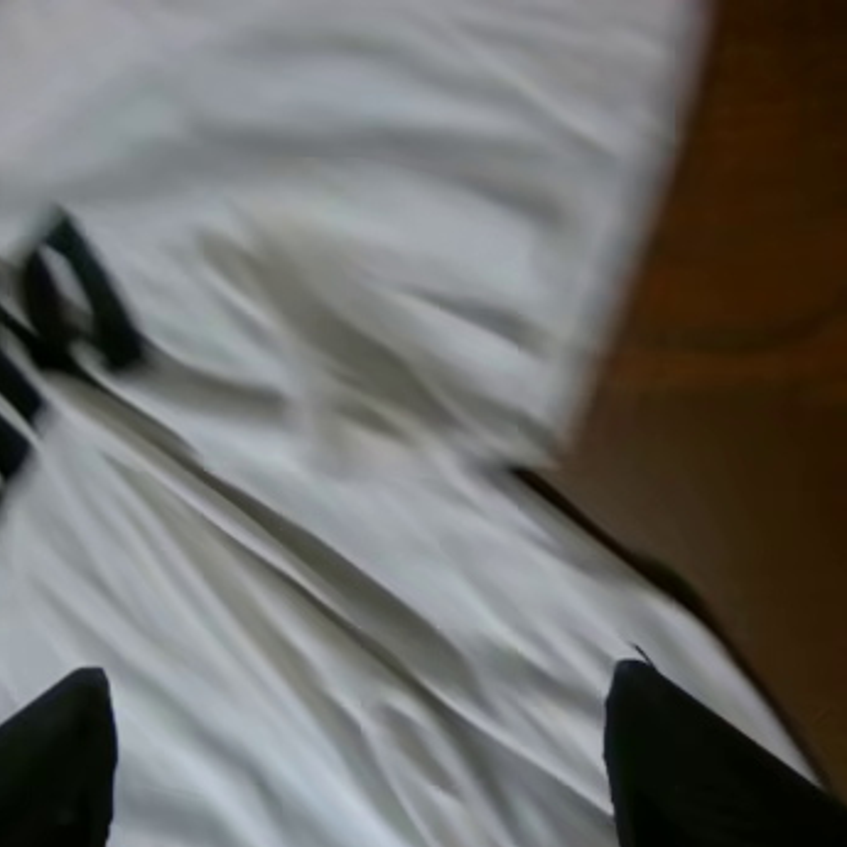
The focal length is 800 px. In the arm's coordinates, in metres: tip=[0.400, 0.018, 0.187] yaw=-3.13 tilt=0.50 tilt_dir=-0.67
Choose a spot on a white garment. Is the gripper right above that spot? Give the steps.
White garment: at (352, 175)
Going straight down, the gripper lands at: (581, 475)
Gap right in the picture ≈ -0.086 m
Gap up in the picture ≈ 0.107 m
Picture right, in the arm's axes = (cos(yaw), sin(yaw)) = (cos(-3.13), sin(-3.13)) = (-1.000, -0.012)
Picture up, in the arm's axes = (-sin(yaw), cos(yaw)) = (0.012, -1.000)
Move = gap right × picture right + gap up × picture up = -0.086 × (-1.000, -0.012) + 0.107 × (0.012, -1.000) = (0.087, -0.106) m
Goal = tip + move = (0.400, 0.018) + (0.087, -0.106) = (0.487, -0.088) m
Length of the move = √(0.087² + (-0.106)²) = 0.137 m
Lined up (within 0.02 m)? 0.137 ≥ 0.02, so no
